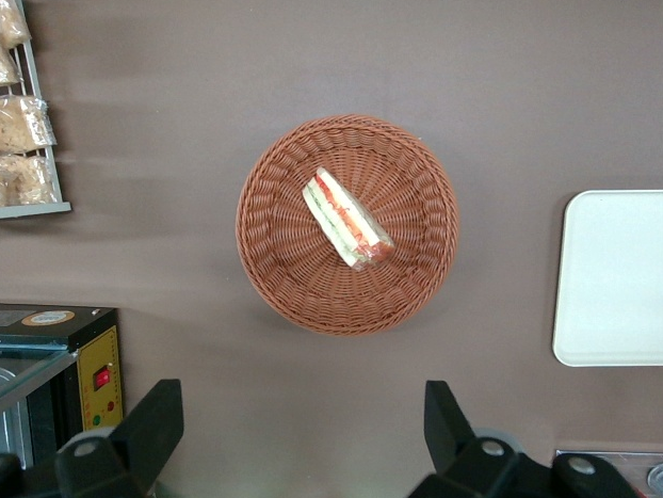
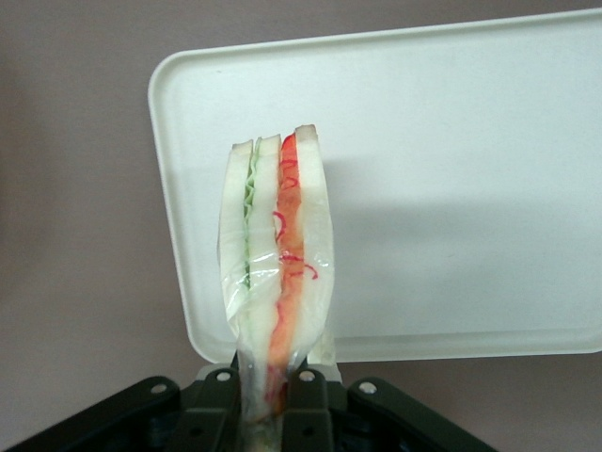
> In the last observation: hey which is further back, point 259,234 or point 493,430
point 493,430
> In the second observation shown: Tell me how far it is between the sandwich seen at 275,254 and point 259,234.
10 mm
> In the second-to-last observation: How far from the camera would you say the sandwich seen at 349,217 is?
495 mm
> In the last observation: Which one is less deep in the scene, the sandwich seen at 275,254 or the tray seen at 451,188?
the sandwich
